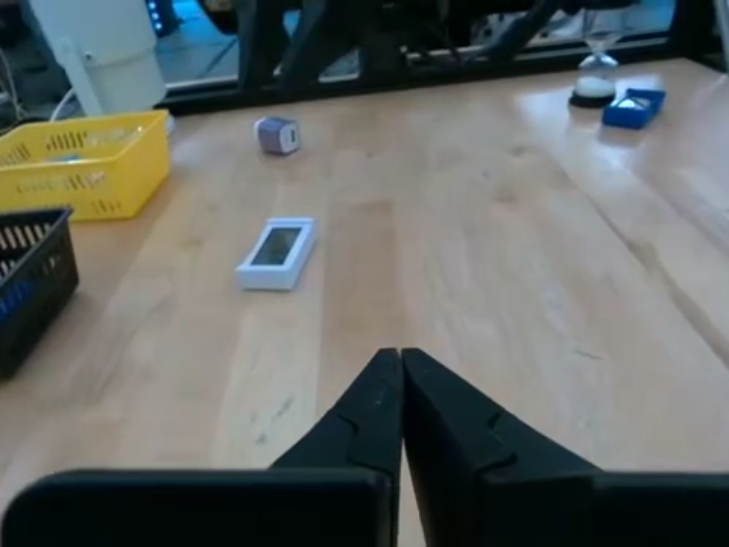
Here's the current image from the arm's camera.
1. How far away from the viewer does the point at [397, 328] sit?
Roughly 26.7 cm from the viewpoint.
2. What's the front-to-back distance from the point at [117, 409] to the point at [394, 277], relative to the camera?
It's 6.6 cm farther away.
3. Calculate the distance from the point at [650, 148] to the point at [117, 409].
They're about 43.7 cm apart.
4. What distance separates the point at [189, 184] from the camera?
Somewhere near 44.9 cm.
